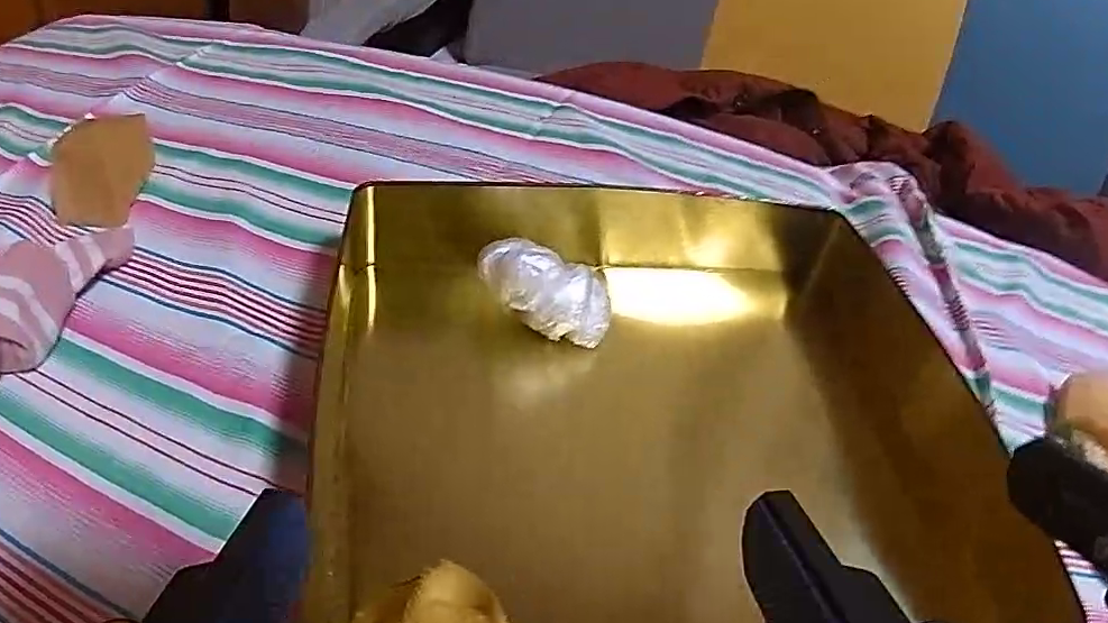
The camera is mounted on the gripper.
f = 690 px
Which direction, right or left, would a robot push the pink striped sock located at (23, 309) to get it to the gold metal tray located at (597, 512)?
right
In screen terms, is the pink striped sock located at (23, 309) up or down from the gold metal tray located at (597, 512)?
up
relative to the crumpled white plastic wad located at (540, 293), is the pink striped sock located at (23, 309) left or right in the picture?
left
Is the crumpled white plastic wad located at (540, 293) too wide for the jaws at an opening of 46 millimetres? Answer yes or no.
No.
Relative to the crumpled white plastic wad located at (540, 293), is the gold metal tray located at (597, 512) up or down in the image?
down
